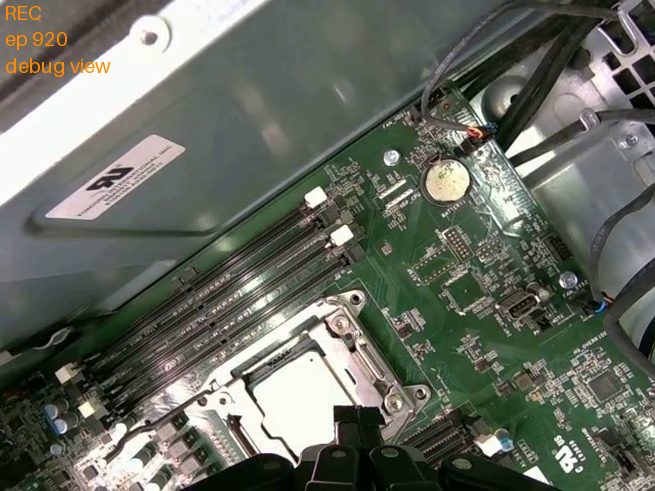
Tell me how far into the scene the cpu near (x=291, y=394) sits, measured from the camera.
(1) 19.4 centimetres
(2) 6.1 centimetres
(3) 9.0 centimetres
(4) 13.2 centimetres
1
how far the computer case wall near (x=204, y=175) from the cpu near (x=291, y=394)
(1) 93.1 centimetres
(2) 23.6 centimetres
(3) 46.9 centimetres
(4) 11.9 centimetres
4
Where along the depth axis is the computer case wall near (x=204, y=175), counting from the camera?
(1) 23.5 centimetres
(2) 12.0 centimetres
2
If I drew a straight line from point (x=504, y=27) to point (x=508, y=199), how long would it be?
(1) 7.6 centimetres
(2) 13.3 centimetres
1
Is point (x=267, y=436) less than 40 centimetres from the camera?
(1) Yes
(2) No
1
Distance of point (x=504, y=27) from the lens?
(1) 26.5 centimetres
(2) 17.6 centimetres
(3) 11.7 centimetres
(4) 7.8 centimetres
2
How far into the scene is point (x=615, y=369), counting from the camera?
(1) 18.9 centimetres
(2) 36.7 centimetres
1
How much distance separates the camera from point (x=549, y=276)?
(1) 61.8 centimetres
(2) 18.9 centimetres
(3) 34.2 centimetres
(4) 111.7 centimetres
2
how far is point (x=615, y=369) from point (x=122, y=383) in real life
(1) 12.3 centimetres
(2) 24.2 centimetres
2
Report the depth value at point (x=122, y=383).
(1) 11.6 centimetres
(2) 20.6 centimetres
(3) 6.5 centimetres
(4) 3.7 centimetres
2
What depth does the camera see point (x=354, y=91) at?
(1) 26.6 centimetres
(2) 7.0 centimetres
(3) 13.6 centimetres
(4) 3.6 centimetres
3
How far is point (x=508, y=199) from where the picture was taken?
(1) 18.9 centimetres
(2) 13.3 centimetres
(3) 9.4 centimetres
1
